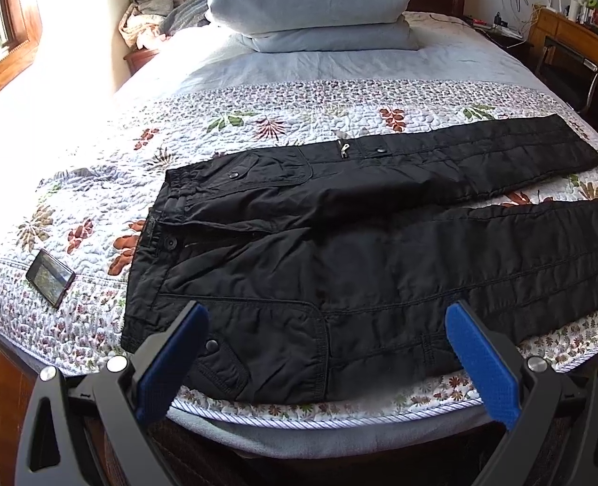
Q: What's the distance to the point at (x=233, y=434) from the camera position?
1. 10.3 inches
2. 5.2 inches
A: 1
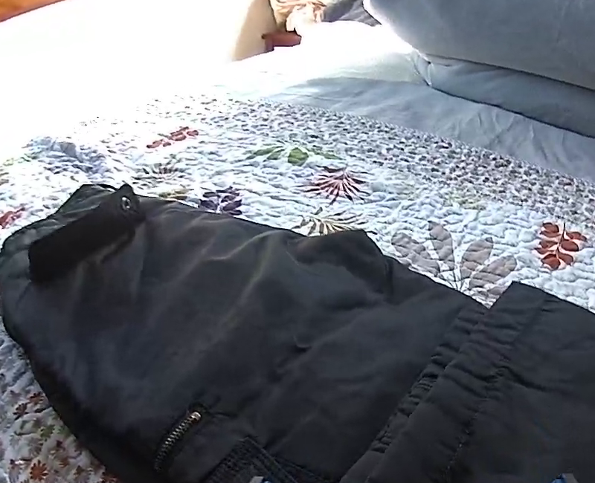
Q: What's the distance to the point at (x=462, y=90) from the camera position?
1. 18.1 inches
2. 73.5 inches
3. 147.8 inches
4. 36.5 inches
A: 4
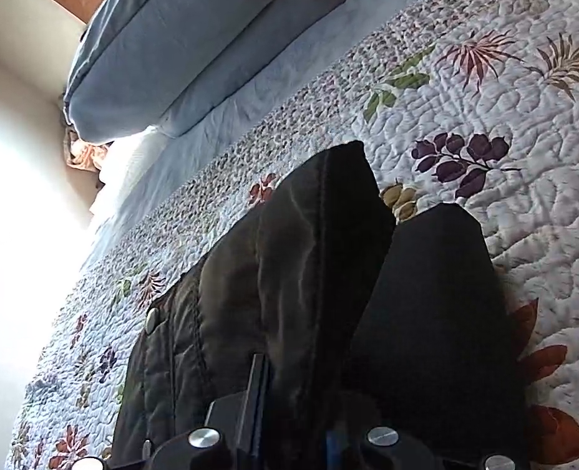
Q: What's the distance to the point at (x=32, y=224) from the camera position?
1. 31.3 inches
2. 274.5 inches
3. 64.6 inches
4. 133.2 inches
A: 3
